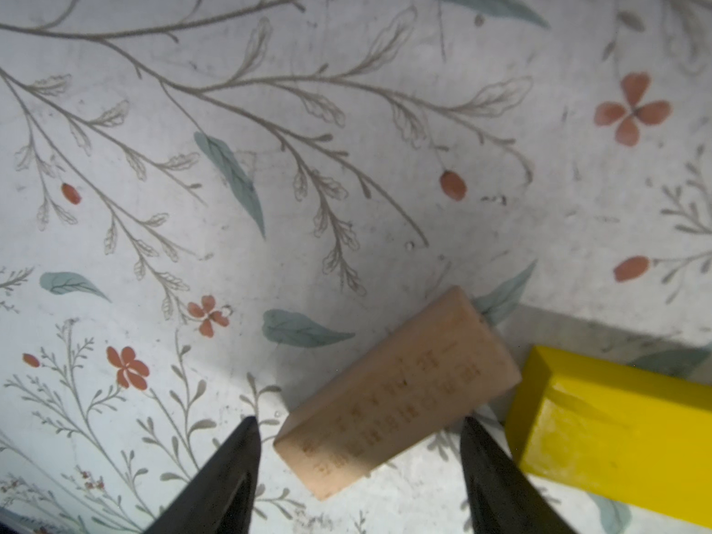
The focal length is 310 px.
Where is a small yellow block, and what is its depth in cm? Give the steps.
Location: (690, 450)
Opposite edges: (639, 506), (677, 379)
Span in the image = √((677 − 639)² + (506 − 379)²) = 133 px
Actual span ≈ 3.2 cm
Depth = focal length × actual span / span in the image = 310 × 3.2 / 133 = 7.5 cm
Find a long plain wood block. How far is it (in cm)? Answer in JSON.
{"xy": [442, 365], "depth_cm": 8.1}
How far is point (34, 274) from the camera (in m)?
0.118
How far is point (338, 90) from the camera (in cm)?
8.1
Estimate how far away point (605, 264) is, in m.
0.079
